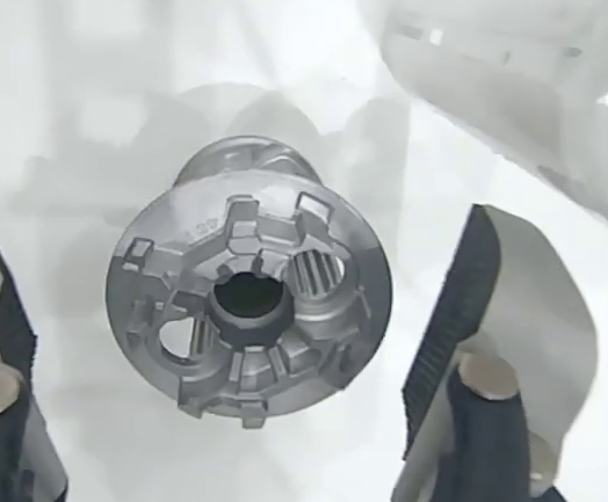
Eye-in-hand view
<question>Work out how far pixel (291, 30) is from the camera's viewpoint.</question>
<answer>14.2 centimeters</answer>
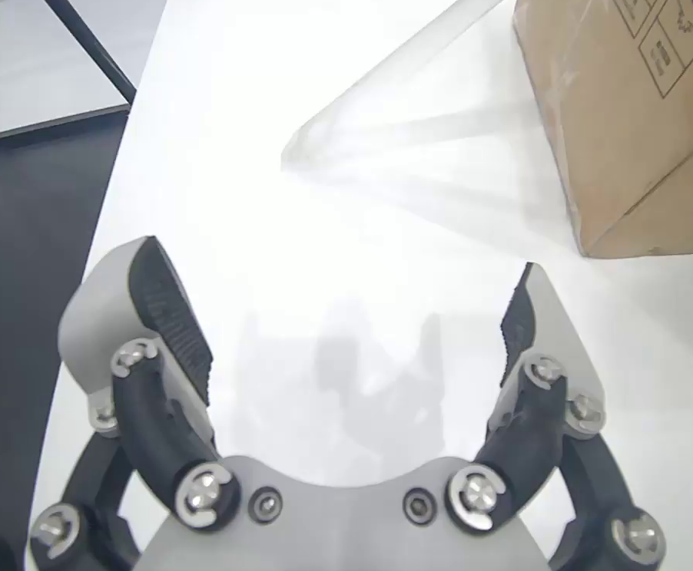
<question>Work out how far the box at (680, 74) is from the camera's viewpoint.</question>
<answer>13.3 centimeters</answer>
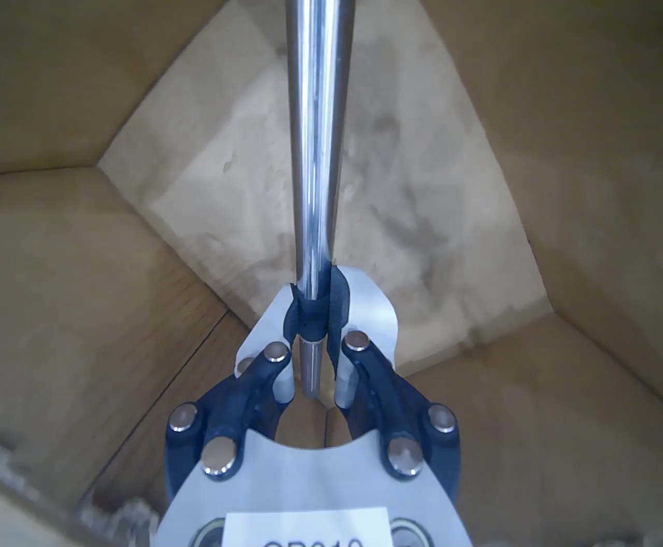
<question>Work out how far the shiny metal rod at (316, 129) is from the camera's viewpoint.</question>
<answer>8.0 centimeters</answer>
